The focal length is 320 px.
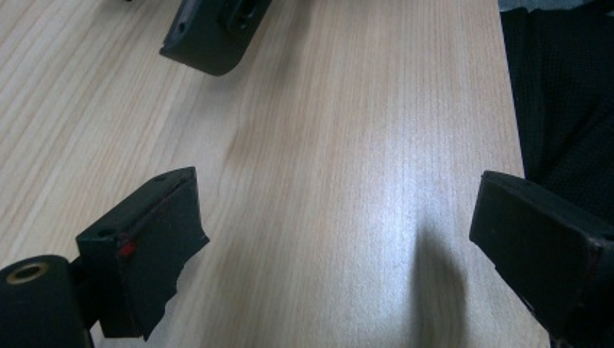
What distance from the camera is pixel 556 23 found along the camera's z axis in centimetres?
20.5

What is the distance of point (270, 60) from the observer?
0.483ft

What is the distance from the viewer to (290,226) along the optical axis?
0.372 feet

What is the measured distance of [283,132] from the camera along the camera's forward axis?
13.0cm

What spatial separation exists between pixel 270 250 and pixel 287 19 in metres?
0.116

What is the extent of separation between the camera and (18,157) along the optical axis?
125 mm

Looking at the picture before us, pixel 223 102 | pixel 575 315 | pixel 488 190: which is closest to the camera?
pixel 575 315

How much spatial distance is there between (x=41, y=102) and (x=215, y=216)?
0.098 m

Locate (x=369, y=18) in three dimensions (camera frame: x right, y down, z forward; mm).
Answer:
(32, -80, 160)

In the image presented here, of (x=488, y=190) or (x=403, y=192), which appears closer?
(x=488, y=190)

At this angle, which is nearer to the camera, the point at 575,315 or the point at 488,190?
the point at 575,315

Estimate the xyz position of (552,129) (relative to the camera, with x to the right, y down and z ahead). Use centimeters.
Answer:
(14.5, -2.6, 18.4)

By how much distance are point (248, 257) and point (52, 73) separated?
0.419 ft

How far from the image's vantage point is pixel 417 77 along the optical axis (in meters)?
0.144

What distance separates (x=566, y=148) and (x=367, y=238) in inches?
6.02

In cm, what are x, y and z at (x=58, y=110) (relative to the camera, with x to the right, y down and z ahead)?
(-10.7, -2.7, 13.5)

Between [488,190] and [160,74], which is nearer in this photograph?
[488,190]

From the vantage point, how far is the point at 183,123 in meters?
0.132

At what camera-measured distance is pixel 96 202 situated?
11.7 cm

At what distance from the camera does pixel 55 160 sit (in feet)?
0.408

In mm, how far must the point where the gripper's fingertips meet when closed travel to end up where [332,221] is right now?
10

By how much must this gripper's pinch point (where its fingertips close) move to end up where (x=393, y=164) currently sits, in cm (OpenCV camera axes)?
(2.4, -1.1, 1.1)

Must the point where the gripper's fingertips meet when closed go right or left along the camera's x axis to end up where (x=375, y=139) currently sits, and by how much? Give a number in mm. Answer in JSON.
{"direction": "right", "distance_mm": 19}

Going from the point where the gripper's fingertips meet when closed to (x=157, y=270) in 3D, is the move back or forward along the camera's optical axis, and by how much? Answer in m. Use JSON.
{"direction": "back", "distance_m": 0.052}

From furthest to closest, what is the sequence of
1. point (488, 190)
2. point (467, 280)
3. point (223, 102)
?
point (223, 102) → point (467, 280) → point (488, 190)

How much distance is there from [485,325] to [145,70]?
0.170 m

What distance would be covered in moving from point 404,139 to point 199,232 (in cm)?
8.8
